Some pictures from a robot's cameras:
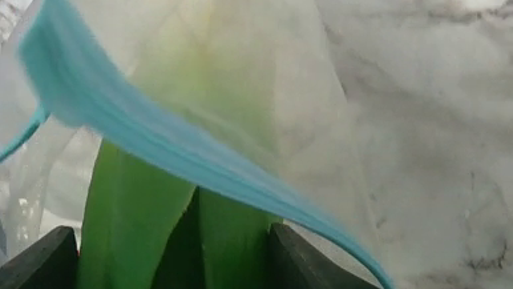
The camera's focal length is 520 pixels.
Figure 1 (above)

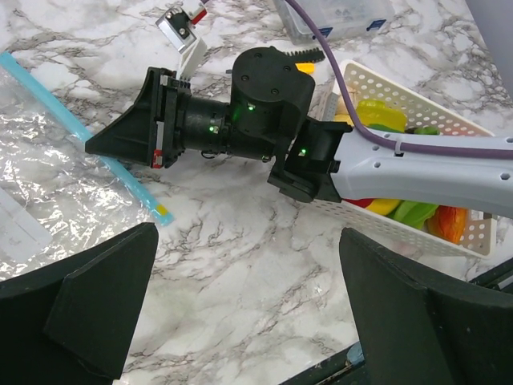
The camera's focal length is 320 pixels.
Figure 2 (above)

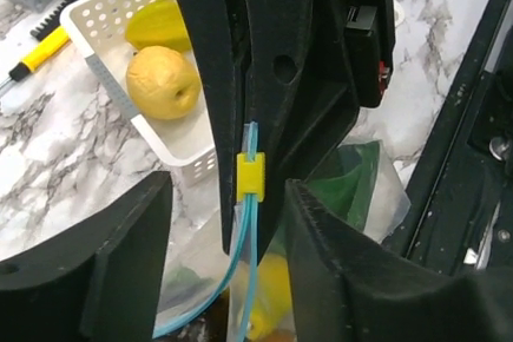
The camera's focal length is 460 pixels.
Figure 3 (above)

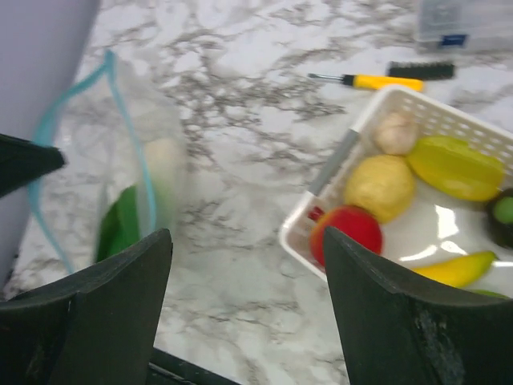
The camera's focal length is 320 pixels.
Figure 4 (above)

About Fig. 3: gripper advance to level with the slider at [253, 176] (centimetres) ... 0.9
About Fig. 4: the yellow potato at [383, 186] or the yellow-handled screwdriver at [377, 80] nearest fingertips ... yellow potato
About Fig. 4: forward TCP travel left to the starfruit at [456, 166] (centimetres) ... 14.6
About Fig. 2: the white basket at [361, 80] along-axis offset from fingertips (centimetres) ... 34.2
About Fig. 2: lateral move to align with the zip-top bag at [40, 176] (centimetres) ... 24.7 left
